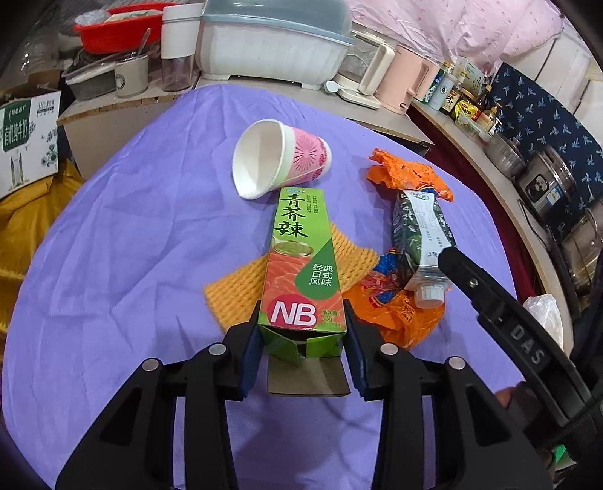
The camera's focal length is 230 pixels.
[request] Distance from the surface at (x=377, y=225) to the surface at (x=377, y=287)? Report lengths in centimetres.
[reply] 8.2
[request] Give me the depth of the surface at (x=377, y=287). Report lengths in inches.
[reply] 7.7
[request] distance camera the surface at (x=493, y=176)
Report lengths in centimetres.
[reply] 51.4
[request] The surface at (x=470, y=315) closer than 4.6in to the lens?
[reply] nope
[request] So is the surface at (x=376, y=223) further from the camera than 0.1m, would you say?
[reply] yep
